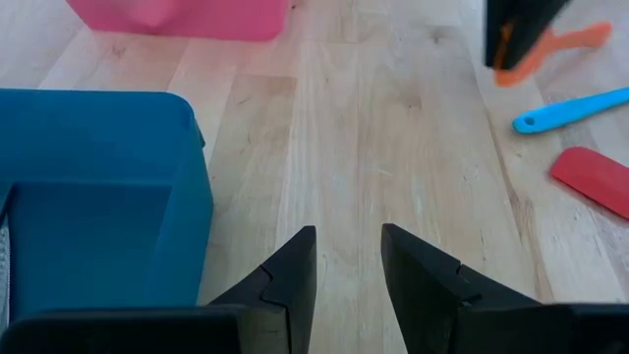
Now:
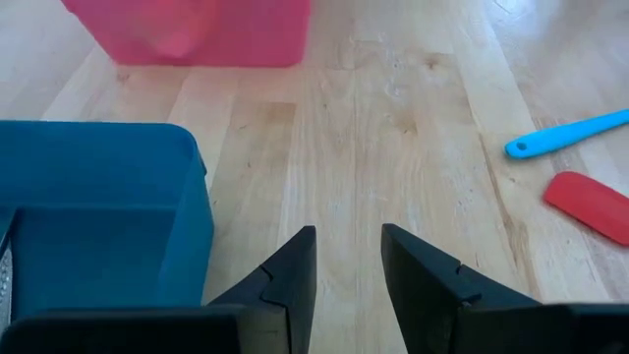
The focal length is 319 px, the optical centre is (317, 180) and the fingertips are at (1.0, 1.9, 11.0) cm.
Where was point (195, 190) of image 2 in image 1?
[192, 163]
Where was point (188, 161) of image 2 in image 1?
[185, 133]
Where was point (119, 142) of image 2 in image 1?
[114, 111]
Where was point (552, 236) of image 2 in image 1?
[558, 212]
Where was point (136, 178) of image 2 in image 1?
[133, 151]
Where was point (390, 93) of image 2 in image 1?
[394, 68]
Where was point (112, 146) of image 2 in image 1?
[107, 116]
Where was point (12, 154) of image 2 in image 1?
[5, 124]
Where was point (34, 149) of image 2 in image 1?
[28, 119]
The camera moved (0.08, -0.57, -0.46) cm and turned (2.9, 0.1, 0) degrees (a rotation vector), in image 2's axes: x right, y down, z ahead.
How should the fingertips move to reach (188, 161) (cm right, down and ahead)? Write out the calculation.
Match in image 1: (185, 133)
Lens distortion: small
Without the rotation = (185, 133) rotated by (-2.9, -0.1, 0) degrees = (185, 149)
Shift in y = 149 - 161 = -12 px
Pixels from centre = 149 - 180 = -31 px
Depth = (focal length · move down - pixels from centre · move ahead) / shift = (319 · (-0.57) - (-31) · (-0.46)) / (-12) = (-181.83 - 14.26) / (-12) = -196.09 / (-12) = 16.3 cm
Right of the camera = (x - centre x) · depth / focal length = (188 - 317) · 16.3 / 319 = -6.6 cm
Down from the camera = (y - centre y) · depth / focal length = (161 - 180) · 16.3 / 319 = -1.0 cm
From the fingertips = (right, down, depth) - fingertips = (-6.6, -1.0, 16.3) - (1.0, 1.9, 11.0) = (-7.6, -2.9, 5.3) cm
Is that point where the fingertips would close? no
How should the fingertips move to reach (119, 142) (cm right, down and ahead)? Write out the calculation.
Match in image 1: (114, 111)
Lens distortion: small
Without the rotation = (114, 111) rotated by (-2.9, -0.1, 0) degrees = (115, 128)
Shift in y = 128 - 142 = -14 px
Pixels from centre = 128 - 180 = -52 px
Depth = (focal length · move down - pixels from centre · move ahead) / shift = (319 · (-0.57) - (-52) · (-0.46)) / (-14) = (-181.83 - 23.92) / (-14) = -205.75 / (-14) = 14.7 cm
Right of the camera = (x - centre x) · depth / focal length = (119 - 317) · 14.7 / 319 = -9.1 cm
Down from the camera = (y - centre y) · depth / focal length = (142 - 180) · 14.7 / 319 = -1.8 cm
From the fingertips = (right, down, depth) - fingertips = (-9.1, -1.8, 14.7) - (1.0, 1.9, 11.0) = (-10.1, -3.7, 3.7) cm
Is that point where the fingertips would close? no
